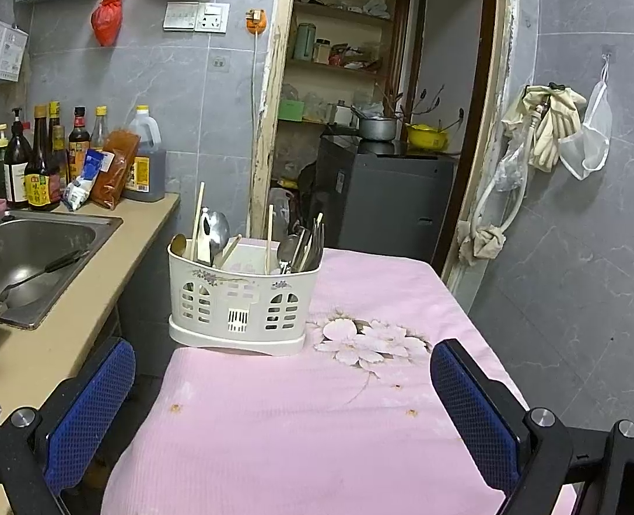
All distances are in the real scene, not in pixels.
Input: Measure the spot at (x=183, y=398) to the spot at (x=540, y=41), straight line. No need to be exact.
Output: Roughly 1334 millimeters
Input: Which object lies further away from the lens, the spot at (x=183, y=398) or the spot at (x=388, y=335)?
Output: The spot at (x=388, y=335)
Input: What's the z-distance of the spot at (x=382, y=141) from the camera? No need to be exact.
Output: Roughly 1634 millimeters
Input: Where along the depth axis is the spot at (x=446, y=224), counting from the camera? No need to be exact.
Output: Roughly 1257 millimeters
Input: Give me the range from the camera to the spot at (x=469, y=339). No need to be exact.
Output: Roughly 567 millimeters
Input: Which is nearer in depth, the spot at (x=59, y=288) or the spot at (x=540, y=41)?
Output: The spot at (x=59, y=288)
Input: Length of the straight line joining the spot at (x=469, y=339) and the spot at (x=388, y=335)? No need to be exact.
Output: Roughly 154 millimeters
